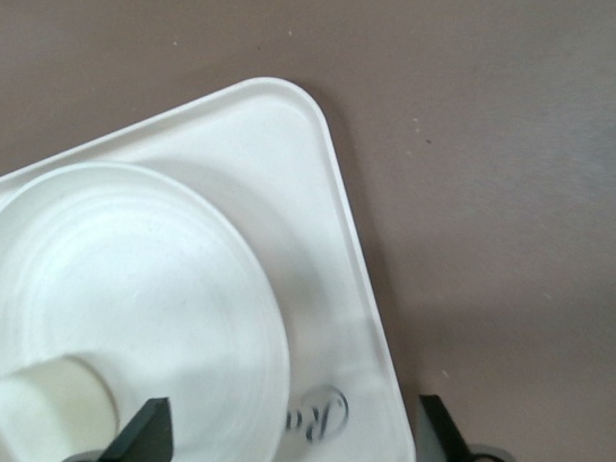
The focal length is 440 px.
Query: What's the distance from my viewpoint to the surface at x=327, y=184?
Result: 220 millimeters
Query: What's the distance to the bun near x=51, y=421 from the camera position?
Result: 247 millimeters
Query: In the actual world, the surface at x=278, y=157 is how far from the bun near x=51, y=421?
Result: 197 millimeters
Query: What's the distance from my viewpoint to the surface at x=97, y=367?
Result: 259 millimeters
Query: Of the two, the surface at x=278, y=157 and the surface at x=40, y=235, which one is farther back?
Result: the surface at x=40, y=235
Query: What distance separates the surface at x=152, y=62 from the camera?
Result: 251 millimeters
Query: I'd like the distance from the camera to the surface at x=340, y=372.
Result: 220 millimeters
